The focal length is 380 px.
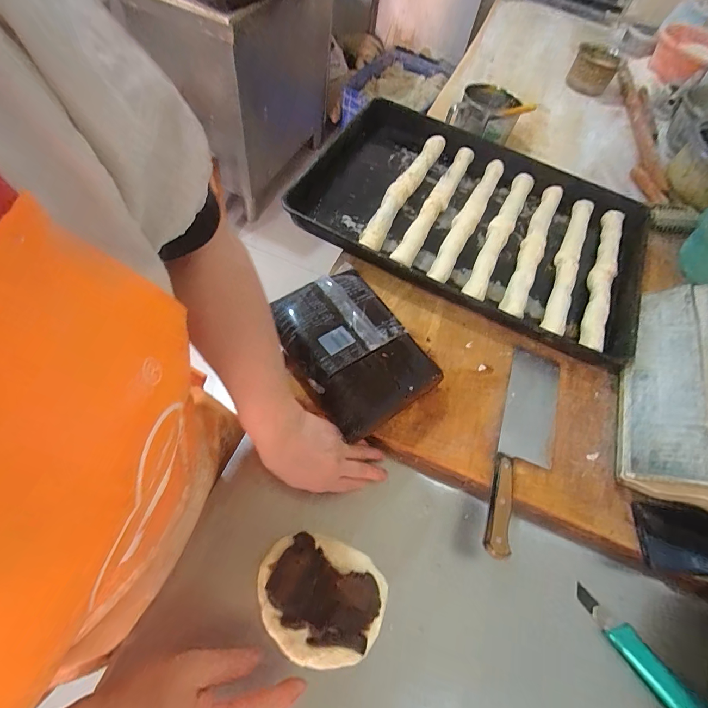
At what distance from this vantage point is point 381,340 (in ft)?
1.602

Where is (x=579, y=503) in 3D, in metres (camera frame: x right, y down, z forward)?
(0.289, 0.191, 0.479)

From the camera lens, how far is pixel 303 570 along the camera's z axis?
1.398ft

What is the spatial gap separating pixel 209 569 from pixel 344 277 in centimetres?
42.1

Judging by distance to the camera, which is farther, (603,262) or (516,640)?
(603,262)

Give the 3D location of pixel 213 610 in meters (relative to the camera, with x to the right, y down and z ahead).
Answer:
(-0.165, 0.302, 0.442)

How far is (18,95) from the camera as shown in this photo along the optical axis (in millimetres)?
154

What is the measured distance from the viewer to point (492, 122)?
87.5 centimetres

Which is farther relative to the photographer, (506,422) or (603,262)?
(603,262)

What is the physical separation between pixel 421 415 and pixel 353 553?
7.47 inches

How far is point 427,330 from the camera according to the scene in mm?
576

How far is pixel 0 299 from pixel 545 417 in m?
0.574

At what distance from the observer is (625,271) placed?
0.639 m

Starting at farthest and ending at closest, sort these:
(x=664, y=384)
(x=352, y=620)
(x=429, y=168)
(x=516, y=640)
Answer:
(x=429, y=168) > (x=664, y=384) > (x=516, y=640) > (x=352, y=620)

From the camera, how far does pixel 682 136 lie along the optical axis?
91.2 cm

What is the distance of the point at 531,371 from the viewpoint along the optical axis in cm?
56.9

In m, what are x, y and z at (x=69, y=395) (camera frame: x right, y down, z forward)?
(-0.137, 0.020, 0.182)

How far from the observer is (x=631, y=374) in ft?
1.794

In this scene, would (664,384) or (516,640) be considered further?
(664,384)

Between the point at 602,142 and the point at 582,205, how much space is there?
42.7 centimetres

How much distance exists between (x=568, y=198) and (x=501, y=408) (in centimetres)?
52.5

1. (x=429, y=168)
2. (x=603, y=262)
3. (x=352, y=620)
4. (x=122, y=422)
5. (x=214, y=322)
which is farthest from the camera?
(x=429, y=168)

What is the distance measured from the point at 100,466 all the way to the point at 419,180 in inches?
30.59
